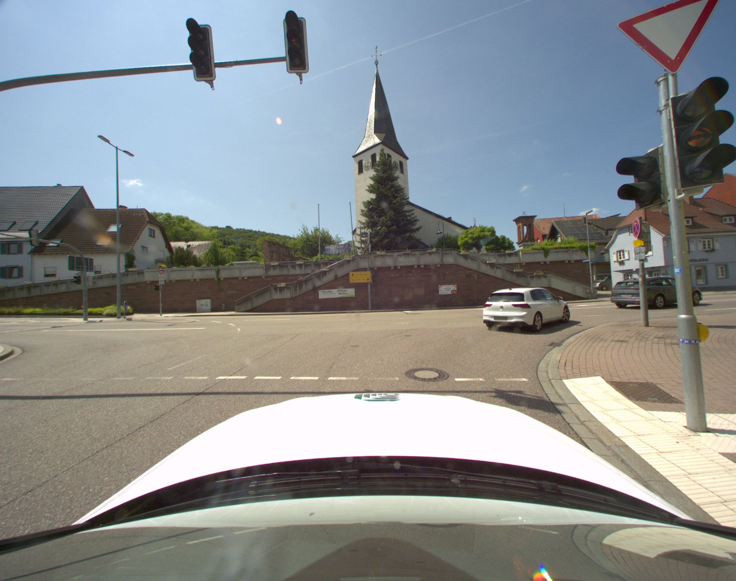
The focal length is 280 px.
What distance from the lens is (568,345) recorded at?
21.4 feet

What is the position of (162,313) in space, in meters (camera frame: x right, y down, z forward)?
(-21.92, 2.52, 28.61)

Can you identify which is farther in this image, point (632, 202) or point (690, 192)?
point (632, 202)

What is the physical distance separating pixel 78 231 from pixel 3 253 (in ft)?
24.1

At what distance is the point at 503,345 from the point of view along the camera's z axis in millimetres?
7289

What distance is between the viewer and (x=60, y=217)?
117 ft

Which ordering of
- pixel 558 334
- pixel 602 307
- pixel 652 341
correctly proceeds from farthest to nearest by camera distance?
pixel 602 307 > pixel 558 334 > pixel 652 341

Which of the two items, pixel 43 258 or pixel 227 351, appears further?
pixel 43 258

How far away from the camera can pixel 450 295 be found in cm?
2643

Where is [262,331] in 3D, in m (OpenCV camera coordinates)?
(-4.68, 1.77, 11.62)

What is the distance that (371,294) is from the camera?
26.5 m

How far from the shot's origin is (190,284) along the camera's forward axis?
2943cm

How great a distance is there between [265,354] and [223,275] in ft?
85.5

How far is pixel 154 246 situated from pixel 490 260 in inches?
1725

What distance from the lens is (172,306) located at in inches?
1152

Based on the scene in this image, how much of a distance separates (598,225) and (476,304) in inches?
1296

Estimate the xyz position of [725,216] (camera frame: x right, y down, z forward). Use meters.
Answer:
(36.60, -7.45, 28.62)

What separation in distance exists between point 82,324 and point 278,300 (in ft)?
43.1

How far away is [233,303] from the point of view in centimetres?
2959

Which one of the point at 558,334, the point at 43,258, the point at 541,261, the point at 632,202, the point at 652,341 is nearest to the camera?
the point at 632,202

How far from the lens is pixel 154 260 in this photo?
38.5 m

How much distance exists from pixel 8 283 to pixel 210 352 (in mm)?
45878

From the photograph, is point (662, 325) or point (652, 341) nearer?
point (652, 341)
